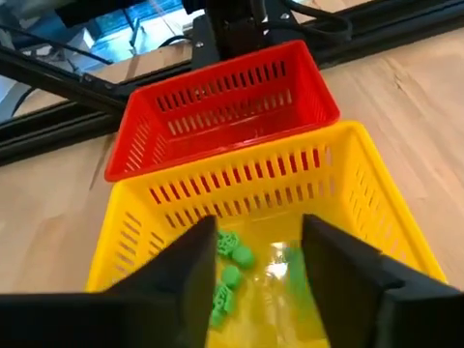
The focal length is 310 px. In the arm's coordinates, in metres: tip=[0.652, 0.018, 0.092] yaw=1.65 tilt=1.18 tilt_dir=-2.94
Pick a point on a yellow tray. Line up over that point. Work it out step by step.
Yellow tray: pixel (359, 159)
Going straight down, the gripper lands at: (300, 317)
Gap right in the picture ≈ 0.047 m
Gap up in the picture ≈ 0.061 m
Picture right, in the arm's axes = (cos(yaw), sin(yaw)) = (cos(1.65), sin(1.65)) = (-0.079, 0.997)
Picture up, in the arm's axes = (-sin(yaw), cos(yaw)) = (-0.997, -0.079)
Move = gap right × picture right + gap up × picture up = 0.047 × (-0.079, 0.997) + 0.061 × (-0.997, -0.079) = (-0.065, 0.042) m
Target = tip + move = (0.652, 0.018) + (-0.065, 0.042) = (0.587, 0.060) m
Length of the move = √((-0.065)² + 0.042²) = 0.077 m
Lined up already (within 0.02 m)? 0.077 ≥ 0.02, so no
